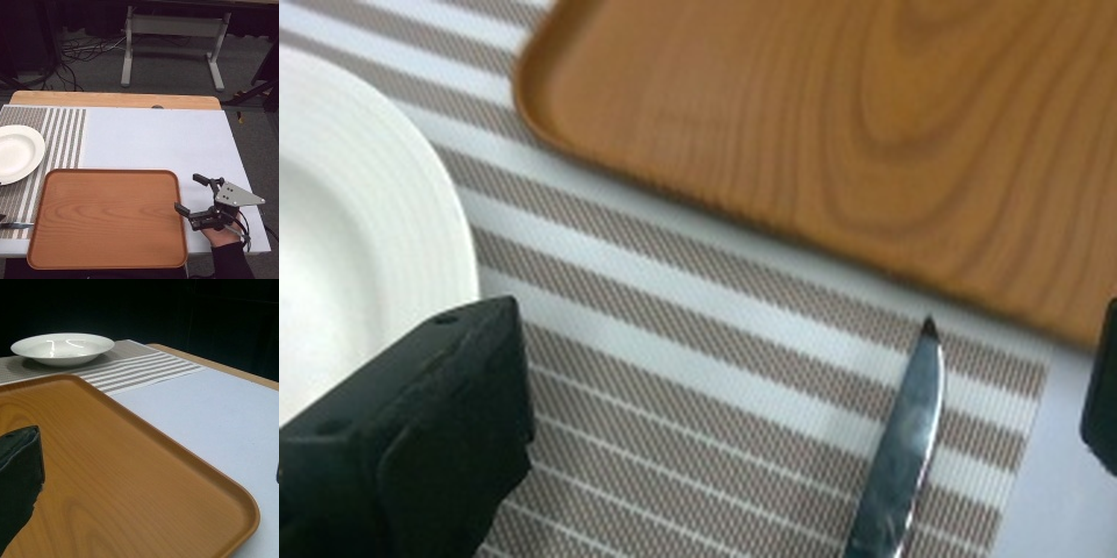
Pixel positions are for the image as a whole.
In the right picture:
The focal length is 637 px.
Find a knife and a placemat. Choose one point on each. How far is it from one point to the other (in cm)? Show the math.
Knife: pixel (881, 527), depth ≈ 16.4 cm
Placemat: pixel (728, 482), depth ≈ 17.2 cm
Gap in the image plane ≈ 4.1 cm
Depth gap = 17.2 - 16.4 = 0.8 cm
Distance = √(gap in the image plane² + depth gap²) = √(4.1² + 0.8²) = 4.2 cm
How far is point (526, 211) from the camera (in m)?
0.203
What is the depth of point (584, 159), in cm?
19.8
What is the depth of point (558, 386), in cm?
18.3
